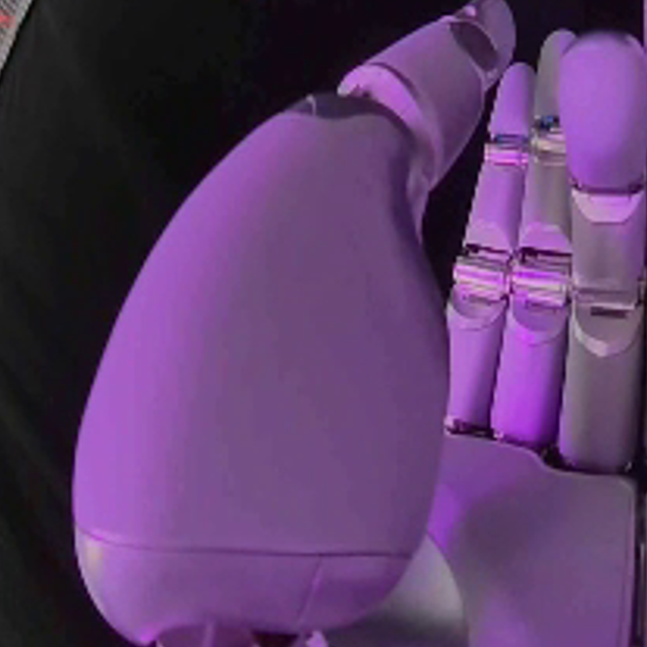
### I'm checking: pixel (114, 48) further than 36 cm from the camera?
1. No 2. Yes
2.

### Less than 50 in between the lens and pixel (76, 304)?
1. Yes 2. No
1.

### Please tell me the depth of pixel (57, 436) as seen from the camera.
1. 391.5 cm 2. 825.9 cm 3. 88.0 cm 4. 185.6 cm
3.

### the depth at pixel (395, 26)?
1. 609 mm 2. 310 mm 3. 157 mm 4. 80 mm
1.

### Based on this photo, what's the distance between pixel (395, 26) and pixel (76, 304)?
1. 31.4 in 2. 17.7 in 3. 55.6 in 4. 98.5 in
1.

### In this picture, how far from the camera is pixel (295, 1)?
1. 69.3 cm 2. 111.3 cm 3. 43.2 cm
1.

